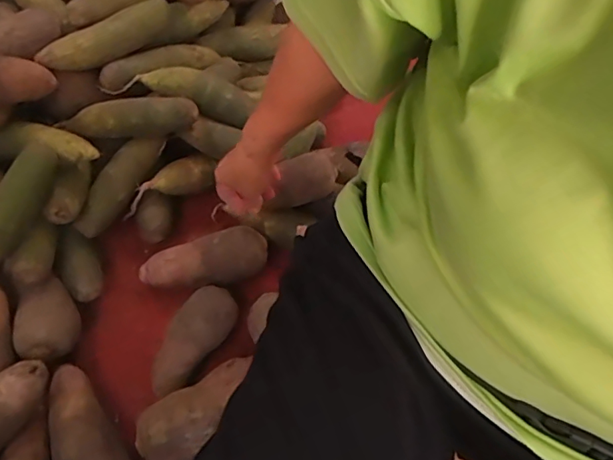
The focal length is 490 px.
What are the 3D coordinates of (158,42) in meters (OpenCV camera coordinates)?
(-0.231, -0.291, 0.741)

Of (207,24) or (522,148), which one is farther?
(207,24)

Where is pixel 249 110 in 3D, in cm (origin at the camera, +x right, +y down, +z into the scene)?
(-8.6, -17.9, 72.1)

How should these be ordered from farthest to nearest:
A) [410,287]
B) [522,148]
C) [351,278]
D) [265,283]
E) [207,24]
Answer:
[207,24] → [265,283] → [351,278] → [410,287] → [522,148]

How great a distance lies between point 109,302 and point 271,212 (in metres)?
0.268

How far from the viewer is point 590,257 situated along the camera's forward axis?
0.692 feet

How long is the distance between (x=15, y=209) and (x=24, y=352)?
180 millimetres

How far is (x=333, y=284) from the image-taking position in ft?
1.145

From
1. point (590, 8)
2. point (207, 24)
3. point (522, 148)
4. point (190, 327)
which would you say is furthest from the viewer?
point (207, 24)

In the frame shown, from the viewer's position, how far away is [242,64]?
0.856m

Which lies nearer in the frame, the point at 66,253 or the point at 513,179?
the point at 513,179

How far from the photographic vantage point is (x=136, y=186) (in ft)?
2.318

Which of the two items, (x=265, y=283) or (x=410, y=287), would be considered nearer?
(x=410, y=287)

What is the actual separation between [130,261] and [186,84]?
275 mm

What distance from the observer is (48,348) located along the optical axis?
601mm

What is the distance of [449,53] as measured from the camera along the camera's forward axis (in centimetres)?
24.1

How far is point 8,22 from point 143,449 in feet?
1.886

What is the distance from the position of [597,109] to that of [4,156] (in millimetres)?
709

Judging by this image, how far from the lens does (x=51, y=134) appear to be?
63.1 cm

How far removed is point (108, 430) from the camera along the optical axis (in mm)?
581

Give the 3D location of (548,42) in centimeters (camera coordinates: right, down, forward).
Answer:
(8.6, -6.7, 17.8)

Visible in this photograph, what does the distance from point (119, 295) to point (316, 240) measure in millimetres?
421

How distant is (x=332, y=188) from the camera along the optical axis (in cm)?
73.1
